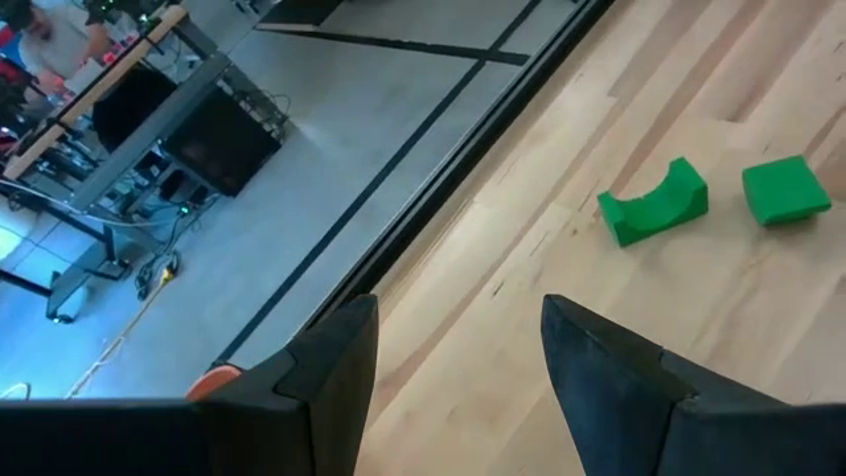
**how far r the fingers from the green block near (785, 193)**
24.4 centimetres.

